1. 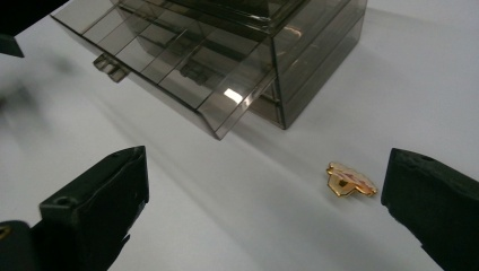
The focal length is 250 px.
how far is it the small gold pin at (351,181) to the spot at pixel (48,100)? I get 15.5 inches.
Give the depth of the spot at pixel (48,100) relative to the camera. It's about 13.4 inches away.
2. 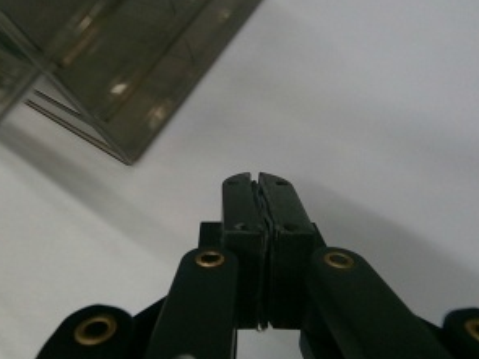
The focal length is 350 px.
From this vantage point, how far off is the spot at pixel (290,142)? Roughly 6.7 inches from the viewpoint.
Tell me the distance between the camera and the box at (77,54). I'd estimate 4.7 inches.
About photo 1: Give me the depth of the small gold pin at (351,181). It's 7.2 inches away.
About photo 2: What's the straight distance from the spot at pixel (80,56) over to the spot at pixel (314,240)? Roughly 4.0 inches.
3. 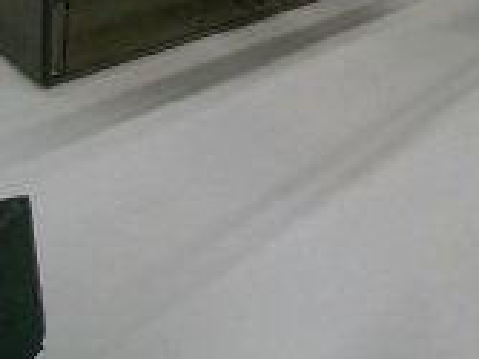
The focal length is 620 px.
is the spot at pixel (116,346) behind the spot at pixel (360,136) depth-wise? no
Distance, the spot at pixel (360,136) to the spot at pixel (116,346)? Around 5.4 inches.
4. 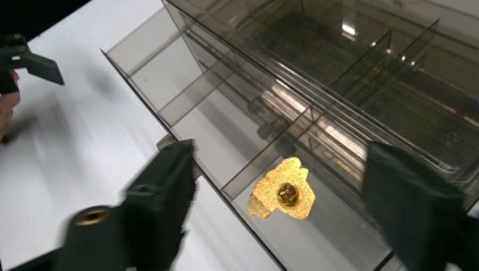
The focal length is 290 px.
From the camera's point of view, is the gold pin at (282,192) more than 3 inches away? yes
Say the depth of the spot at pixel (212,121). Somewhere near 11.1 inches.
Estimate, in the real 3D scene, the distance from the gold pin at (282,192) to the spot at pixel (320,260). roughly 3.1 inches
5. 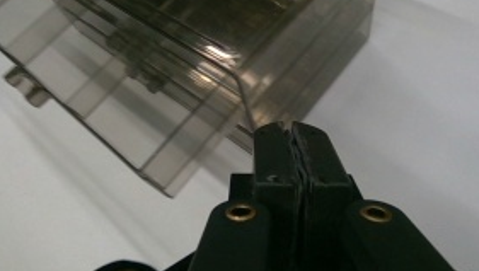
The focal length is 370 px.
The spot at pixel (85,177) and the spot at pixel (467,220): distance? That's roughly 10.3 inches.
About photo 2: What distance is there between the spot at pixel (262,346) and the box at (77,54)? I'd say 4.9 inches.
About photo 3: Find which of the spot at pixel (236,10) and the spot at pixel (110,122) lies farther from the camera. The spot at pixel (236,10), I'd say.
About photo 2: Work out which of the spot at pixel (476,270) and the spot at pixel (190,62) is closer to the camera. That would be the spot at pixel (476,270).
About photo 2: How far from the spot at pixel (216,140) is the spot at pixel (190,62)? ~1.6 inches
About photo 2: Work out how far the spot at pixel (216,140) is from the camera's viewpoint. The spot at pixel (216,140) sits about 6.9 inches away.
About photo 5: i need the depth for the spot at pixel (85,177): That's 11.1 inches.
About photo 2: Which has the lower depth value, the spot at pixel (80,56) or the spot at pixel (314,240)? The spot at pixel (314,240) sits closer.
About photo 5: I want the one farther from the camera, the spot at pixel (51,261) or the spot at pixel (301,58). The spot at pixel (51,261) is farther.
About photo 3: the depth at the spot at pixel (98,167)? Looks like 8.2 inches.
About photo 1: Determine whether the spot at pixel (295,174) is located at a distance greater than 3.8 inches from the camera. yes
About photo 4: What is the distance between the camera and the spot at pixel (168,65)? Roughly 9.3 inches from the viewpoint.
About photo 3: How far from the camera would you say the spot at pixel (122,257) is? It's roughly 7.2 inches from the lens.
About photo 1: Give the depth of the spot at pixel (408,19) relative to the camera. About 10.1 inches from the camera.
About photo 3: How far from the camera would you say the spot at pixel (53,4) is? Depth: 8.4 inches.
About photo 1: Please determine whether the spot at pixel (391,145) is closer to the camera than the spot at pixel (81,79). yes
